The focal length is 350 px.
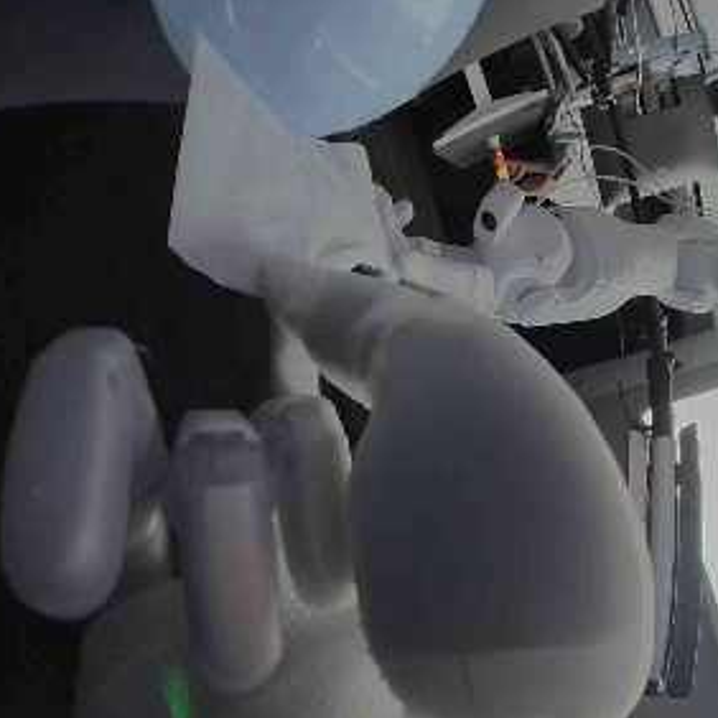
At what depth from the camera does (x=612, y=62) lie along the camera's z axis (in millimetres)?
517

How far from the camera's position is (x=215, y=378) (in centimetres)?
65.3

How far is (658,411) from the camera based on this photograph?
49.4cm

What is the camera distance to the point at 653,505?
1.387 ft

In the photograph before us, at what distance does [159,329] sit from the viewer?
0.561 metres

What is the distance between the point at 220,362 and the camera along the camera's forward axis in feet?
2.196

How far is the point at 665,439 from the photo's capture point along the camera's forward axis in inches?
18.06

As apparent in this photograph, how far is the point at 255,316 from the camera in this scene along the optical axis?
0.779 meters

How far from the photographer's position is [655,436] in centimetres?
47.7
